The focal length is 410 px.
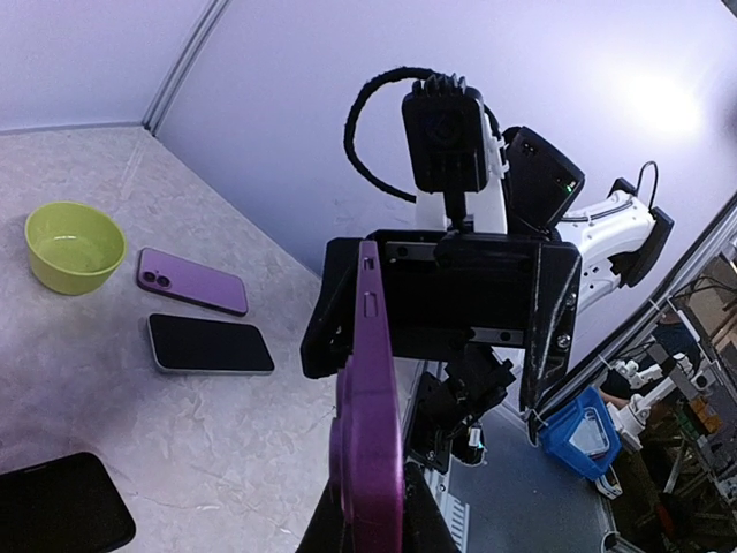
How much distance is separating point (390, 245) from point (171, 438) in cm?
26.3

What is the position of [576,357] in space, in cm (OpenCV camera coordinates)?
(40.4, 15.8, 71.8)

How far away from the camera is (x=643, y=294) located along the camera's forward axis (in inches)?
25.51

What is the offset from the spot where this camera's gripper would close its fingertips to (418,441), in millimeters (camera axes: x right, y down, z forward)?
(62, 166, 409)

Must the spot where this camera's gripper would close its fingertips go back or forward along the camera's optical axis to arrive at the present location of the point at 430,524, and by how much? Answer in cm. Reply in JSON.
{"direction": "back", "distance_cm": 2.9}

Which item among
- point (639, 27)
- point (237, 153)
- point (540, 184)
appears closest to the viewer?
point (540, 184)

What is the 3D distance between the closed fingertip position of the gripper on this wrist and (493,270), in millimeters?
114

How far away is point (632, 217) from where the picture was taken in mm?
400

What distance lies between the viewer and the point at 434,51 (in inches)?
24.08

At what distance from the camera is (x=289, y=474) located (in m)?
0.36

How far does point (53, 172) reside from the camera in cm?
42.7

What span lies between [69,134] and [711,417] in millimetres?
4367

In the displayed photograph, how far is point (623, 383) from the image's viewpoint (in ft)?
3.67

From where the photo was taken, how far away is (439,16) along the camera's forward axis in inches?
23.20

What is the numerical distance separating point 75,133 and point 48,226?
0.31 metres

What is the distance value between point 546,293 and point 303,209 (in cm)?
64.6

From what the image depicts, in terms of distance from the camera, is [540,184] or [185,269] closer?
[540,184]

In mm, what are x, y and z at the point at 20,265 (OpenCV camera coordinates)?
(-354, -12, 305)

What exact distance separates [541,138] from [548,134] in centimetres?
43.7

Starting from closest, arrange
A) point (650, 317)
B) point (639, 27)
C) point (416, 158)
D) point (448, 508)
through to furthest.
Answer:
point (416, 158), point (448, 508), point (639, 27), point (650, 317)

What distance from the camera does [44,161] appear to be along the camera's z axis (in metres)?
0.43

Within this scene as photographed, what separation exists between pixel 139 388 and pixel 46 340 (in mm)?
99

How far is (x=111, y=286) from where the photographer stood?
37.9 cm

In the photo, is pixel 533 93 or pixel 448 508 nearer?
pixel 448 508

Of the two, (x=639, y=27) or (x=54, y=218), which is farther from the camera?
(x=639, y=27)

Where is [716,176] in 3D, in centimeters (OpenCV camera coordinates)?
(64.5, -18.6, 54.7)

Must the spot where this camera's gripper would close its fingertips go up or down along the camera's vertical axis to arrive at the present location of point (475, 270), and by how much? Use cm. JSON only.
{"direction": "up", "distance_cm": 5.4}
